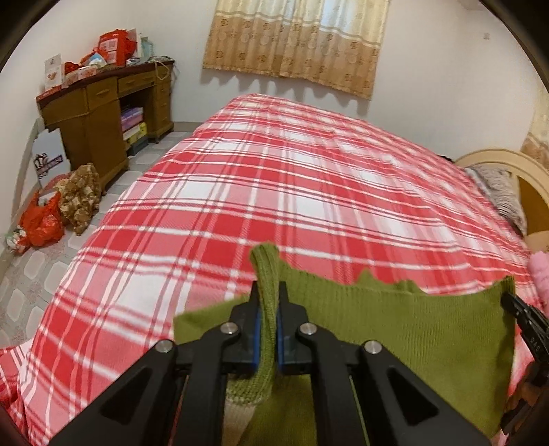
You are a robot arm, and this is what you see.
<question>How far does the bed near (275, 172) sit from the green knit garment near (412, 326)? A rough figure will do.</question>
<answer>29 cm</answer>
<question>Is the distance from the camera to the surface at (164, 99) smaller than the distance from the camera to the green knit garment near (412, 326)?</question>
<answer>nope</answer>
<question>Distance of the bed near (275, 172) from the lens? A rough figure will do.</question>
<answer>33 cm</answer>
<question>What's the range from the camera to the surface at (347, 82)? A rough figure will do.</question>
<answer>128 cm</answer>
<question>How far back from the lens is the surface at (168, 195)? A rough figure will do.</question>
<answer>25 cm</answer>
<question>How far from the camera would you say the surface at (339, 103) is? A rough figure will do.</question>
<answer>148 cm</answer>
<question>Of the surface at (255, 96) and the surface at (397, 162), is the latter farther from the camera?</question>
<answer>nope</answer>
